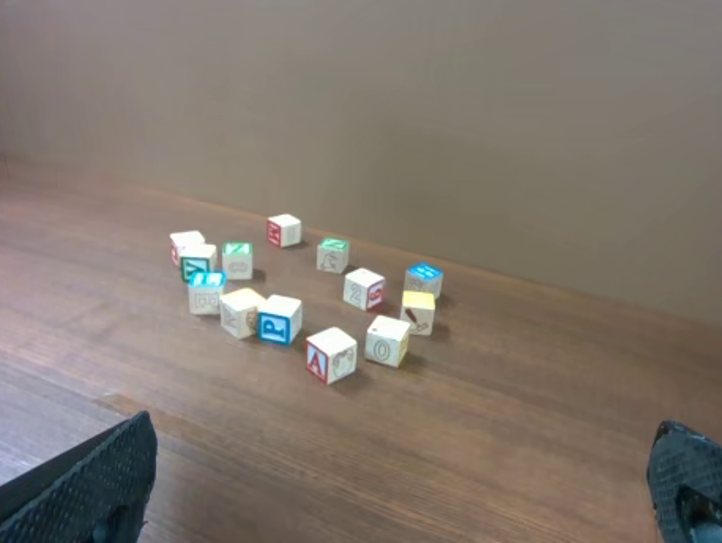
In this wrist-cam shot, is the blue-edged cube at [207, 283] on the left or the right side of the fingers?
Answer: left
Does the end effector have to travel left to line up with the cream cube at [238, 303]? Return a boolean.
Answer: true
Sideways, where's the numeral cube at [330, 344] compared to the fingertips (cm)? Leave out the unit. Count right as positive.
Answer: -5.9
How far from the camera would you say the blue-edged cube at [207, 283] is (cm)? Leave out the unit.
Answer: 46.7
